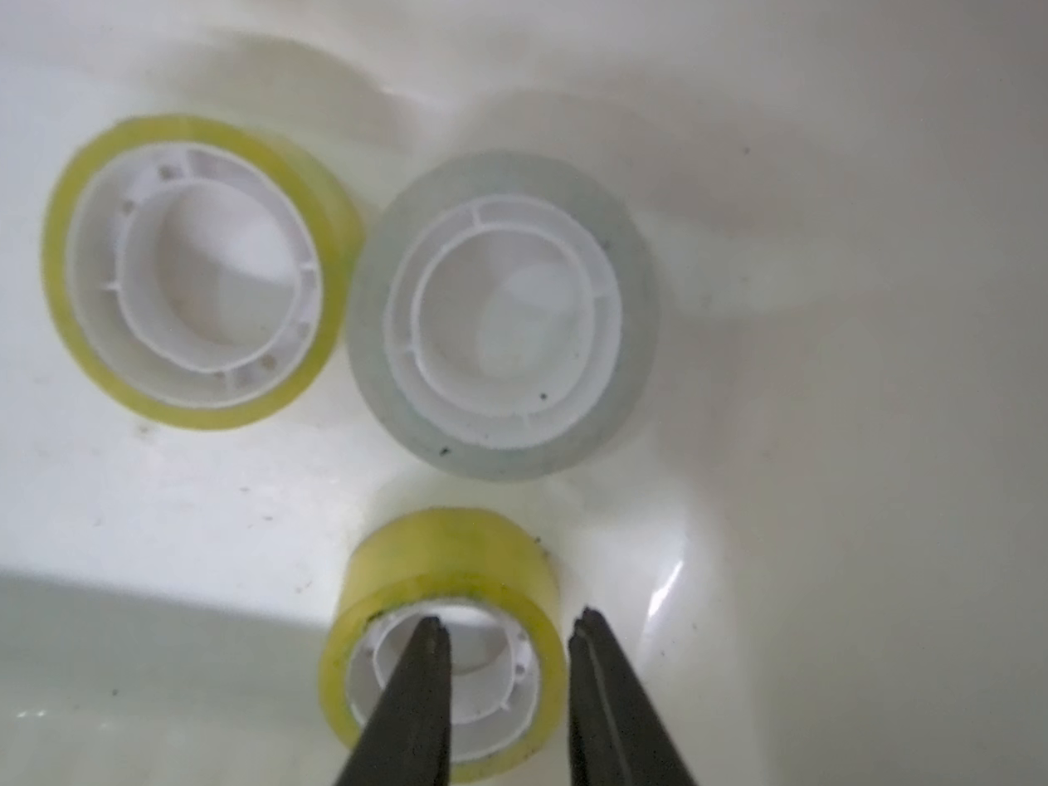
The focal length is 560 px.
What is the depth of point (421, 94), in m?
0.087
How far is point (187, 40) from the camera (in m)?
0.084
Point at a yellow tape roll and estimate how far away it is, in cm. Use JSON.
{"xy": [199, 380], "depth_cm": 8.5}
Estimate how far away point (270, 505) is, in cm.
10.8
